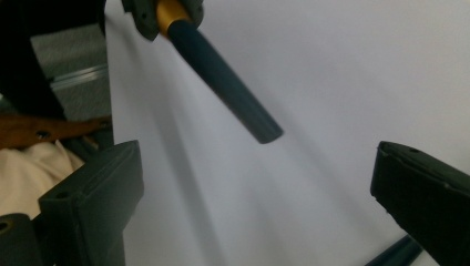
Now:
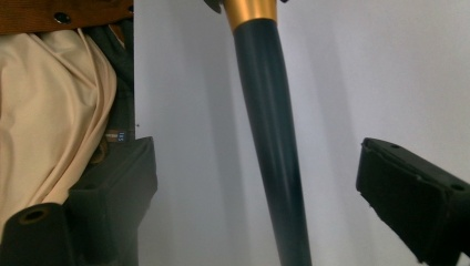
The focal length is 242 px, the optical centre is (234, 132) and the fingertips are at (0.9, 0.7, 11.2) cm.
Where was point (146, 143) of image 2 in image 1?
[131, 147]
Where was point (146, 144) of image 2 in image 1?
[131, 148]
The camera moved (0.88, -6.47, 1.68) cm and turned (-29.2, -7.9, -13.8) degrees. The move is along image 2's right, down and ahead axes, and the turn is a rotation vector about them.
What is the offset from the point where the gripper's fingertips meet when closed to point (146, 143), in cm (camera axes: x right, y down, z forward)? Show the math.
Same point in image 1: (131, 147)
Lens distortion: small
Without the rotation = (131, 147) rotated by (29.2, 7.9, 13.8) degrees = (173, -5)
Parallax in y = -5 - 143 = -148 px
Pixels from centre = -5 - 132 = -137 px
Depth = (focal length * move down - pixels from centre * move ahead) / parallax = (242 * (-6.47) - (-137) * 1.68) / (-148) = (-1565.74 - (-230.16)) / (-148) = -1335.58 / (-148) = 9.0 cm
Right of the camera = (x - centre x) * depth / focal length = (146 - 234) * 9.0 / 242 = -3.3 cm
Down from the camera = (y - centre y) * depth / focal length = (143 - 132) * 9.0 / 242 = 0.4 cm
From the fingertips = (right, down, depth) - fingertips = (-3.3, 0.4, 9.0) - (0.9, 0.7, 11.2) = (-4.2, -0.3, -2.2) cm
If I closed now, would that point be between the fingertips? maybe
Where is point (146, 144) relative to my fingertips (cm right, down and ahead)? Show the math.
Same point in image 1: (131, 148)
Lens distortion: small
Without the rotation = (131, 148) rotated by (29.2, 7.9, 13.8) degrees = (173, -4)
Parallax in y = -4 - 144 = -148 px
Pixels from centre = -4 - 132 = -136 px
Depth = (focal length * move down - pixels from centre * move ahead) / parallax = (242 * (-6.47) - (-136) * 1.68) / (-148) = (-1565.74 - (-228.48)) / (-148) = -1337.26 / (-148) = 9.0 cm
Right of the camera = (x - centre x) * depth / focal length = (146 - 234) * 9.0 / 242 = -3.3 cm
Down from the camera = (y - centre y) * depth / focal length = (144 - 132) * 9.0 / 242 = 0.4 cm
From the fingertips = (right, down, depth) - fingertips = (-3.3, 0.4, 9.0) - (0.9, 0.7, 11.2) = (-4.2, -0.3, -2.2) cm
If I closed now, would that point be between the fingertips? maybe
